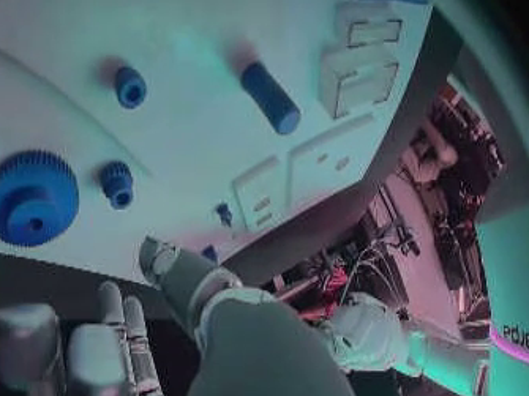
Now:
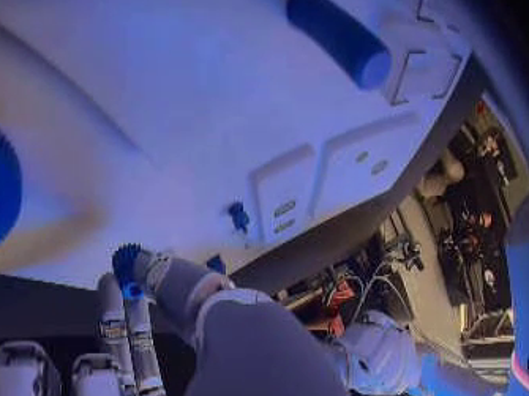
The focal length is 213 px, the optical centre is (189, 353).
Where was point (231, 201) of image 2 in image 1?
[218, 202]
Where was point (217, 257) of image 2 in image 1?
[210, 248]
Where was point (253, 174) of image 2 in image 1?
[233, 181]
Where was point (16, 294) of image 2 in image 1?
[52, 276]
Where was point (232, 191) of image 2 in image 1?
[218, 195]
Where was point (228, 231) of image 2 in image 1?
[216, 225]
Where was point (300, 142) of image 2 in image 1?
[268, 155]
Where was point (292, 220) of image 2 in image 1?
[270, 213]
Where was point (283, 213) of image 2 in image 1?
[261, 209]
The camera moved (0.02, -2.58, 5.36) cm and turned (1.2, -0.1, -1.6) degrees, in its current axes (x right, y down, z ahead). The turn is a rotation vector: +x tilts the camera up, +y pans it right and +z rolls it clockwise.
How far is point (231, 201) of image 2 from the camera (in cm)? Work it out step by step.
Match in image 1: (218, 202)
Lens distortion: too large to triangulate
Depth ~ 15.4 cm
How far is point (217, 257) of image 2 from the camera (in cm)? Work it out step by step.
Match in image 1: (210, 248)
Lens distortion: too large to triangulate
Depth ~ 23.4 cm
